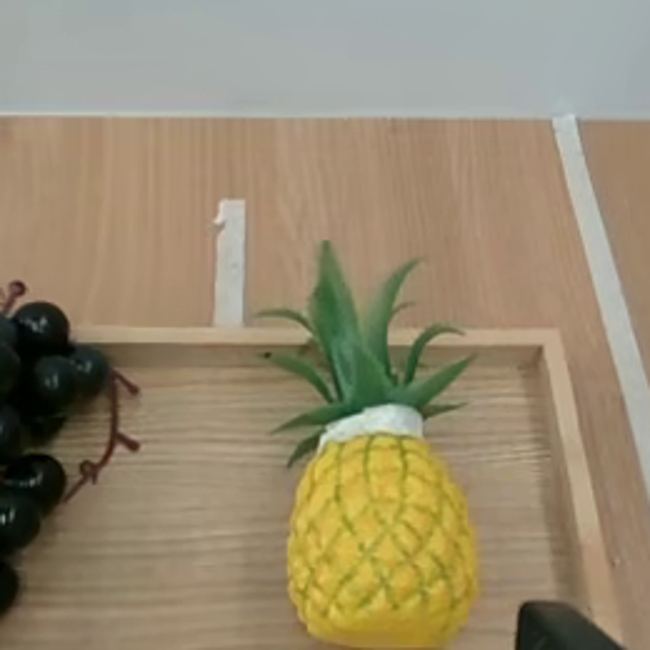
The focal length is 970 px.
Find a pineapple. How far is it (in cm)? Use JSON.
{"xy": [383, 538], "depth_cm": 27.5}
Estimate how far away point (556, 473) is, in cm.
35.1
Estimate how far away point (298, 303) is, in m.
0.406
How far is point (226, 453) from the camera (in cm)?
35.4
